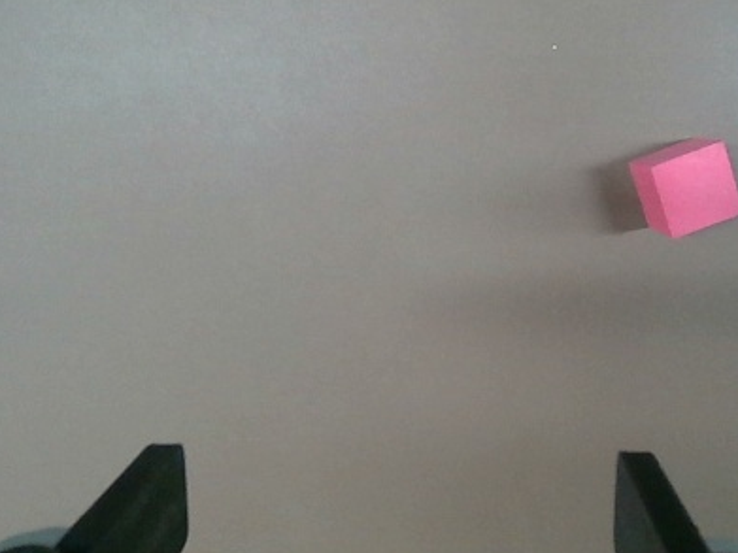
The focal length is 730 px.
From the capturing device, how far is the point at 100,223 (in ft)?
2.086

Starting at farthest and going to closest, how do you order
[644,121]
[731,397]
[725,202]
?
1. [731,397]
2. [644,121]
3. [725,202]

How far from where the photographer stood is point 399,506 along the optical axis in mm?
673

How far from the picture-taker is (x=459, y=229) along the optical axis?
2.013 ft

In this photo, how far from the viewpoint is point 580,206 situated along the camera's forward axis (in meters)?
0.601

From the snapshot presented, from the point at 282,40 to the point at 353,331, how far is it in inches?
9.84

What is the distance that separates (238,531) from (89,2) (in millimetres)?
470

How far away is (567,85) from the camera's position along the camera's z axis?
1.903 ft

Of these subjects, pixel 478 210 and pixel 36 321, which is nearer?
pixel 478 210

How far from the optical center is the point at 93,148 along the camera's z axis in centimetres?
62.2

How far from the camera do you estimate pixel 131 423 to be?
67.4cm

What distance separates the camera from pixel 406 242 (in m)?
0.619

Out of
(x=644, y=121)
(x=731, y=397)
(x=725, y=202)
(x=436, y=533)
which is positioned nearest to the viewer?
(x=725, y=202)

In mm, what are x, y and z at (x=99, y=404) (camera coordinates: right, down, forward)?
(-232, 109, 672)

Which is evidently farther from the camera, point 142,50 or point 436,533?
point 436,533

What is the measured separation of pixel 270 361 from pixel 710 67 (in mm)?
448

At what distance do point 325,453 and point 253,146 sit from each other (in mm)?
275

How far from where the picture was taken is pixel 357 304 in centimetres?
63.5

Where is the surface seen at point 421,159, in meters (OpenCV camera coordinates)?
(0.045, -0.098, 0.603)

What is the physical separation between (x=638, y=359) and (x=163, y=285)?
0.414 meters

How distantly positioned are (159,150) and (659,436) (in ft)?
1.632

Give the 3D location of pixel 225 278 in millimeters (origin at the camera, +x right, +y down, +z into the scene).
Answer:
(-120, 0, 638)
